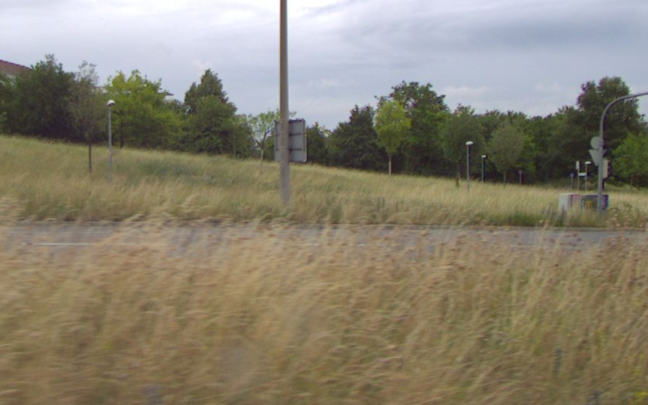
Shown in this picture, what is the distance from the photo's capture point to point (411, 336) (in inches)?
192

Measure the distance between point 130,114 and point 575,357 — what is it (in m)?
67.6

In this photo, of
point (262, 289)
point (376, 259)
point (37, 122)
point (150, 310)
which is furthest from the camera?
point (37, 122)

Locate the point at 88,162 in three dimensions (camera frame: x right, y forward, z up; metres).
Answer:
(-11.75, 35.55, 1.94)

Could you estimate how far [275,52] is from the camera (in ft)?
92.3

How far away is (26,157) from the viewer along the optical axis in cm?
3482

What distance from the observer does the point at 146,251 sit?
4.77 metres

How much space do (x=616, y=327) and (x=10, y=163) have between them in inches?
1231

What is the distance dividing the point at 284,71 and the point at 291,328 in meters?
24.8

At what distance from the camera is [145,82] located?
7315 centimetres

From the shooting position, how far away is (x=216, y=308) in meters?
4.55

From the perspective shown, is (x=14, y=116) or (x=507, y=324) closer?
(x=507, y=324)

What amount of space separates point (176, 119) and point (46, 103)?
14.0m

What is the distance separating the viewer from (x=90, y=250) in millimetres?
6348

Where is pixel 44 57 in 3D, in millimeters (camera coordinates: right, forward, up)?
(-28820, 72814, 14521)

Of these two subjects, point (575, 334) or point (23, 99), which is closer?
point (575, 334)

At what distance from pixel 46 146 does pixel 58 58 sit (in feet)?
102

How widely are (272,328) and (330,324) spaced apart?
35 centimetres

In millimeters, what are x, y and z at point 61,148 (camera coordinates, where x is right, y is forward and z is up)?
(-16595, 44842, 3348)

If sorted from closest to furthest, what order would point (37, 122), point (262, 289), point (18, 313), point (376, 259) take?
point (18, 313)
point (262, 289)
point (376, 259)
point (37, 122)

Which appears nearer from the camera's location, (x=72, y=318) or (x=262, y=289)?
(x=72, y=318)

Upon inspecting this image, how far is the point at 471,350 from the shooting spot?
5382 millimetres

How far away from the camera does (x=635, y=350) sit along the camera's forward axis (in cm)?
493
